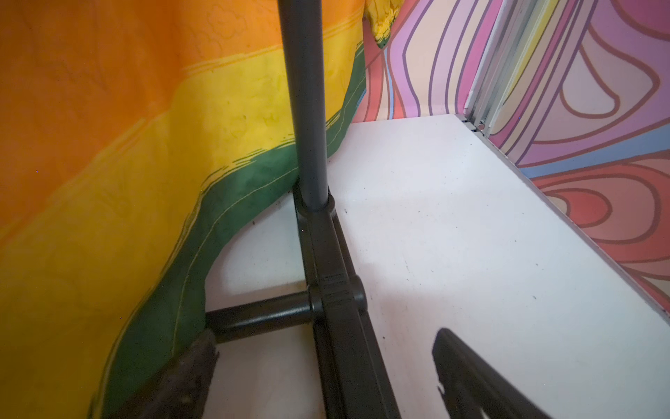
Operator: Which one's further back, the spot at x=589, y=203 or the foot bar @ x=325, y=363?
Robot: spot at x=589, y=203
